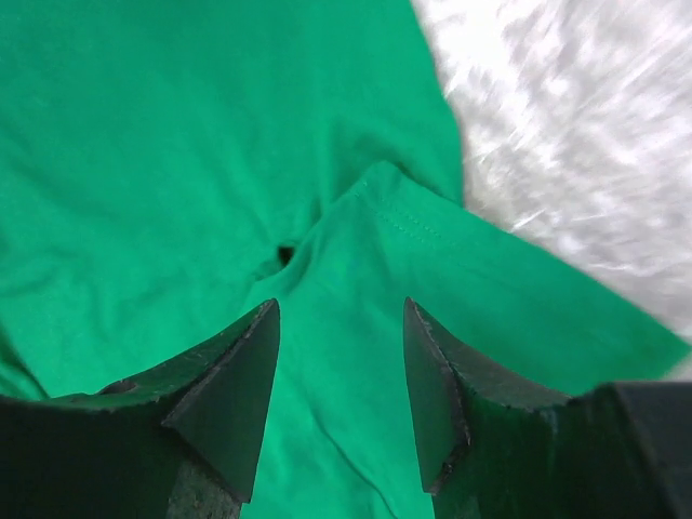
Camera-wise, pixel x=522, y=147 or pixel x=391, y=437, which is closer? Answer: pixel x=522, y=147
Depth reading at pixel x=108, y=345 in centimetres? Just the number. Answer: 26.4
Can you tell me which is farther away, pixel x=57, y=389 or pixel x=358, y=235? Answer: pixel x=57, y=389
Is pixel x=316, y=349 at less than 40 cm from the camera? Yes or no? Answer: Yes
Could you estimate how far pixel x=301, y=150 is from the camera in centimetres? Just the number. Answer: 20.7
